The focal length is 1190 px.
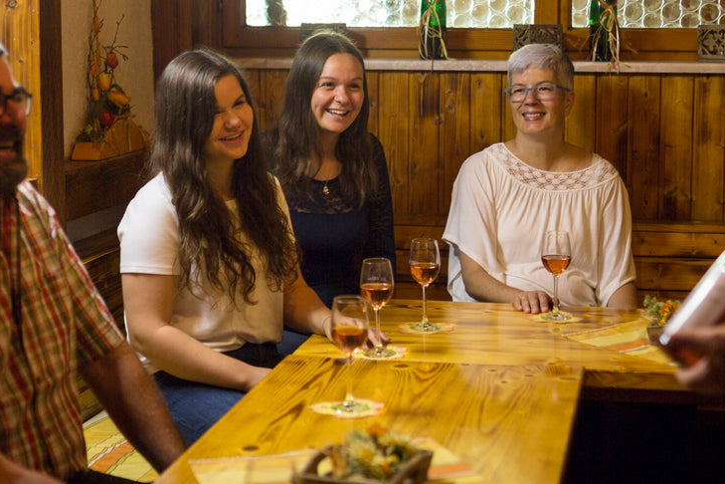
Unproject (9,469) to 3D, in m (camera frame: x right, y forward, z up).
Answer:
(-0.48, 1.64, -0.31)

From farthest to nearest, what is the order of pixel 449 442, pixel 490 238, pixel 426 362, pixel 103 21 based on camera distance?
pixel 103 21
pixel 490 238
pixel 426 362
pixel 449 442

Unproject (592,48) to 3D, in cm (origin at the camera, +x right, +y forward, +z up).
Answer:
(89, 456, 75)

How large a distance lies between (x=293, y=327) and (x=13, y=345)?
1121 mm

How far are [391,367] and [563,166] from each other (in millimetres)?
1605

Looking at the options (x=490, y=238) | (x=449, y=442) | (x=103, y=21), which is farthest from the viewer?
(x=103, y=21)

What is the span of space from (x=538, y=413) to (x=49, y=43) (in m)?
2.20

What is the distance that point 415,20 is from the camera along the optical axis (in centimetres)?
485

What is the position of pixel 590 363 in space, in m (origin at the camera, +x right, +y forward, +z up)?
(0.49, 2.55, -0.26)

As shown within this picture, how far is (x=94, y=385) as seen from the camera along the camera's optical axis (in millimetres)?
2449

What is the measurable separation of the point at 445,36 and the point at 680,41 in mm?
924

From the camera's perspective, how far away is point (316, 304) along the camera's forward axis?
10.3ft

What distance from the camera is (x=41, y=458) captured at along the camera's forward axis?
7.11 feet

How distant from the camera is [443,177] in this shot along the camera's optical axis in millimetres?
4684

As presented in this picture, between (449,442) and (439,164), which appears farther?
(439,164)

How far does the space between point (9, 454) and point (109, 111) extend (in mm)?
2633

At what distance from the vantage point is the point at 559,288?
12.3ft

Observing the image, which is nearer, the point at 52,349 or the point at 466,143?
the point at 52,349

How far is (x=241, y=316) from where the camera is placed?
3.00 metres

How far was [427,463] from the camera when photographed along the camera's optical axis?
5.77 ft

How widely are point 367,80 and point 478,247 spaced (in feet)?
3.50

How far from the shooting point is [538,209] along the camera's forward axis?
385 centimetres

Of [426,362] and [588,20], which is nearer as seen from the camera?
[426,362]
